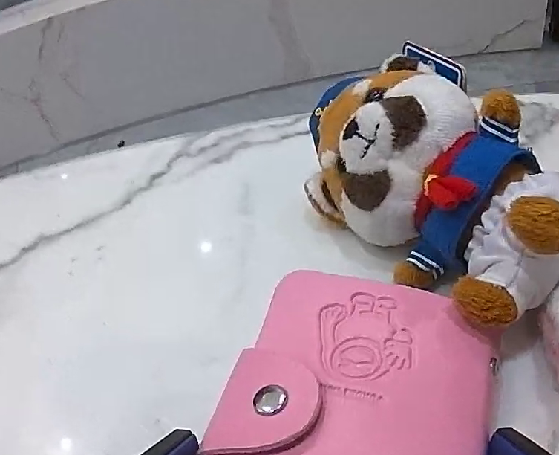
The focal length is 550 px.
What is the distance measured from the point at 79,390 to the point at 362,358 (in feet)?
0.334

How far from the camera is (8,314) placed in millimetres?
218

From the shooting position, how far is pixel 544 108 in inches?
12.13

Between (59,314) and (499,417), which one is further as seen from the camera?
(59,314)

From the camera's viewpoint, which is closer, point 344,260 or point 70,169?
point 344,260

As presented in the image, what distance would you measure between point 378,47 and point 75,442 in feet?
4.220

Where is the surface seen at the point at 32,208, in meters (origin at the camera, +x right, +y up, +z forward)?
(-0.133, 0.014, 0.277)

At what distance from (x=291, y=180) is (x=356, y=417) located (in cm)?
14.8

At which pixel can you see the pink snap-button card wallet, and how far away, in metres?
(347, 434), 0.134 metres

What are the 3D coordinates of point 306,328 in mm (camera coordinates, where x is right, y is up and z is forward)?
(8, -30, 163)

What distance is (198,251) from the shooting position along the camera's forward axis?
0.232m

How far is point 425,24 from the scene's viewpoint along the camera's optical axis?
1.301m

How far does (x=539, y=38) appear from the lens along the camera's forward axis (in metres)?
1.415

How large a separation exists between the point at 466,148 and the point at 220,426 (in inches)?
4.60

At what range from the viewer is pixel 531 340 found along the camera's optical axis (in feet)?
0.580

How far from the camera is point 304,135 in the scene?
0.298 m

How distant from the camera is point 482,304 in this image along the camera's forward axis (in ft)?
0.497

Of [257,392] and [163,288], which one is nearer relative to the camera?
[257,392]

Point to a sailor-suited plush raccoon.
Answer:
[442, 175]
